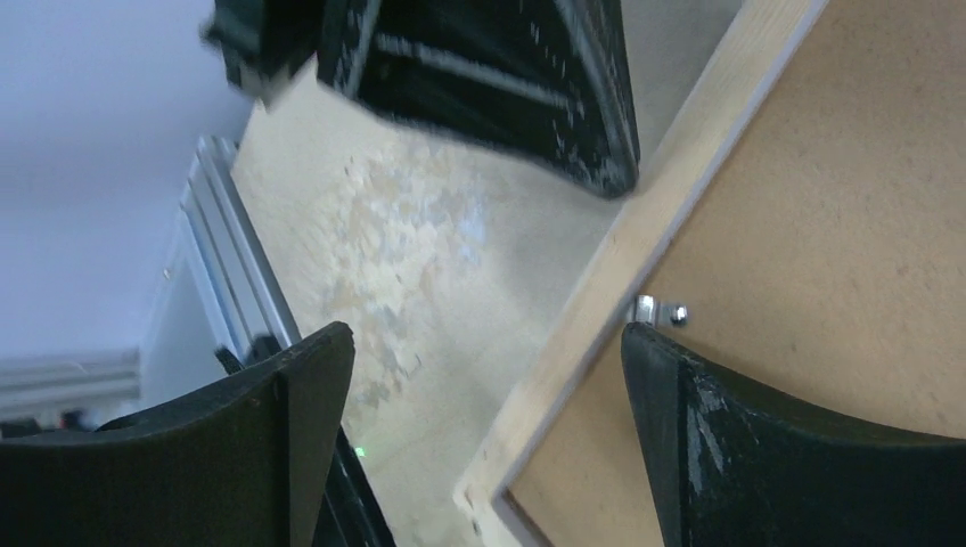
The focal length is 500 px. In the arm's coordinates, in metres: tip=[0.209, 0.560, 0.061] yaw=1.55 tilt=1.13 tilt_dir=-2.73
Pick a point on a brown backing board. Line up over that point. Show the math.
Brown backing board: at (813, 264)
Going straight down, the gripper lands at: (551, 330)
Gap right in the picture ≈ 0.080 m
Gap up in the picture ≈ 0.018 m
Picture right, in the arm's axes = (cos(yaw), sin(yaw)) = (cos(1.55), sin(1.55)) = (0.021, 1.000)
Picture up, in the arm's axes = (-sin(yaw), cos(yaw)) = (-1.000, 0.021)
Move = gap right × picture right + gap up × picture up = 0.080 × (0.021, 1.000) + 0.018 × (-1.000, 0.021) = (-0.016, 0.080) m
New position = tip + move = (0.209, 0.560) + (-0.016, 0.080) = (0.193, 0.640) m
Length of the move = √((-0.016)² + 0.080²) = 0.082 m
Lined up before the move (within 0.02 m)? 0.082 ≥ 0.02, so no
